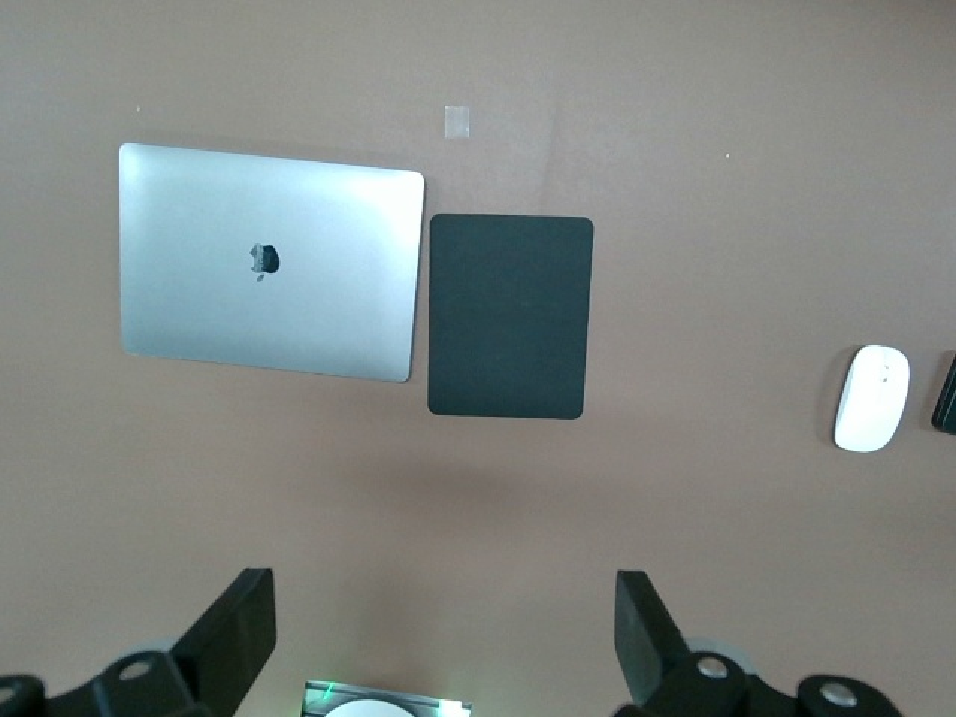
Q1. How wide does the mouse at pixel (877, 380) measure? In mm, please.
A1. 61

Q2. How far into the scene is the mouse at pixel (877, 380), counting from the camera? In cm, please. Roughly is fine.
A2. 58

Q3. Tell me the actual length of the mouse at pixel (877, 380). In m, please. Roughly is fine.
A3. 0.11

